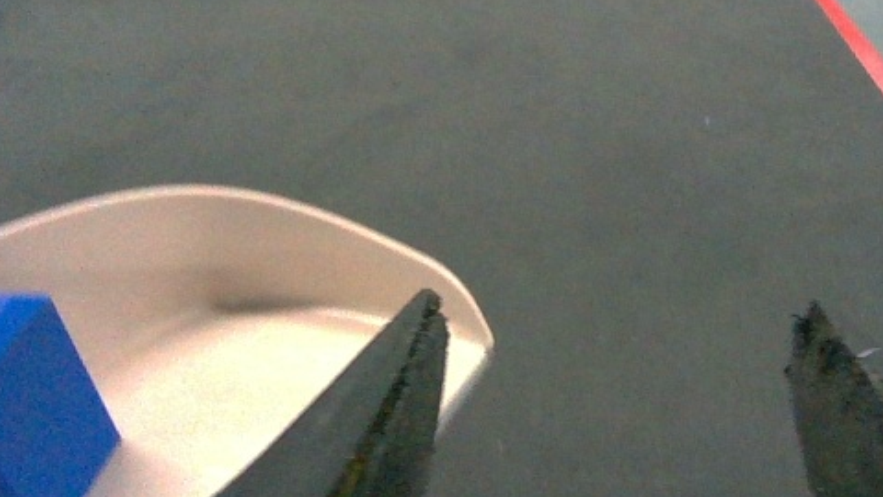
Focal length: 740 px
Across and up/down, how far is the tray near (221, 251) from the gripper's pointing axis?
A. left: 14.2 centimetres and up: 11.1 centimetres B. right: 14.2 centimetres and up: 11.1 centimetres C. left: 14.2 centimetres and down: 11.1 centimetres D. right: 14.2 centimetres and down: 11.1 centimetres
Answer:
C
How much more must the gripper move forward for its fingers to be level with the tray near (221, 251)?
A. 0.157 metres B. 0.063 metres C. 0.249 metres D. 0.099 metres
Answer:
A
